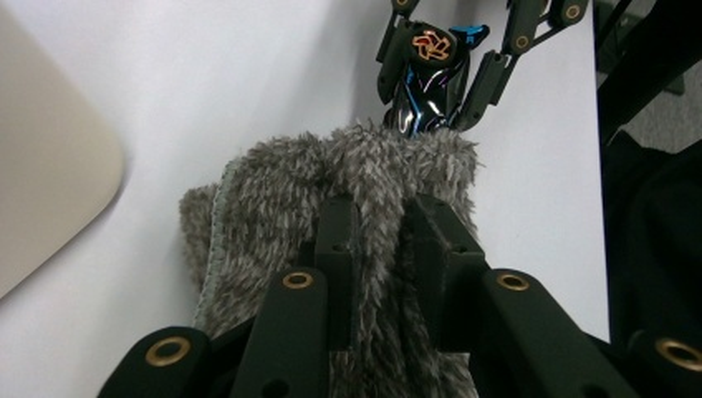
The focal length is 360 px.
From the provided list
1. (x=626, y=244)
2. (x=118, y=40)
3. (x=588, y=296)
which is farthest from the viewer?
(x=626, y=244)

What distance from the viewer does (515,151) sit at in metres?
0.22

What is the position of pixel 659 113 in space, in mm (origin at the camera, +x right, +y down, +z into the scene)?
(948, -263, 1095)

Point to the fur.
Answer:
[330,174]

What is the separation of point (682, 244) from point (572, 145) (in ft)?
0.44

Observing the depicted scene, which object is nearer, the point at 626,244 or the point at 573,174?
the point at 573,174

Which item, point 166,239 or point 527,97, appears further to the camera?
point 527,97

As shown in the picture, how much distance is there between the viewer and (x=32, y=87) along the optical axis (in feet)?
0.52

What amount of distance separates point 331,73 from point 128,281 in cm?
15.9

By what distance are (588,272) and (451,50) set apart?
0.14m

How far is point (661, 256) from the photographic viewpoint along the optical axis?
27.0 cm

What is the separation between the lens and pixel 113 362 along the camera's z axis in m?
0.16

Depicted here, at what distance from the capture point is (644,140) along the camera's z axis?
1.05 meters

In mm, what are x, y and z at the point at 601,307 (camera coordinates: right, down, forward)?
(134, 58, 191)

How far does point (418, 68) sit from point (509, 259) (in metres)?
0.11

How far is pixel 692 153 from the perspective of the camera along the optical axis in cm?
31.1

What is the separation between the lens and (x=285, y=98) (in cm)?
21.3

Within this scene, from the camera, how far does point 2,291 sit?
0.15 meters
